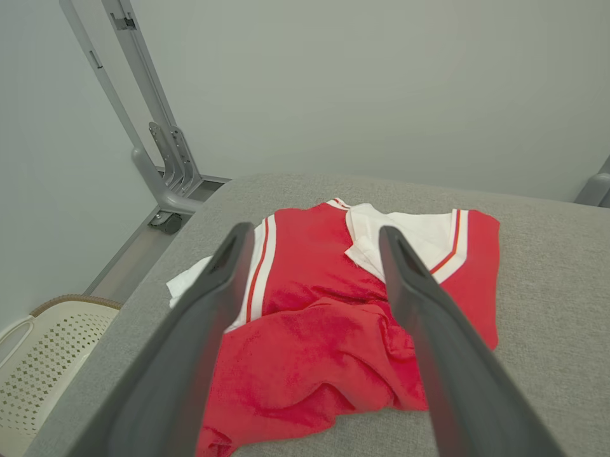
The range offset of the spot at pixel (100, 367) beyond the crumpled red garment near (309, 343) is 5.5 centimetres.
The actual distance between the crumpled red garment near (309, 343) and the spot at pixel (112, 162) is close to 63.3 centimetres.
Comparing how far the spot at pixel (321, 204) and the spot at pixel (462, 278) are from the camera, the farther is the spot at pixel (321, 204).
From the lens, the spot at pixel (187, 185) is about 84.9 centimetres away.
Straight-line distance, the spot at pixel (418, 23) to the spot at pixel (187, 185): 66.1 centimetres.
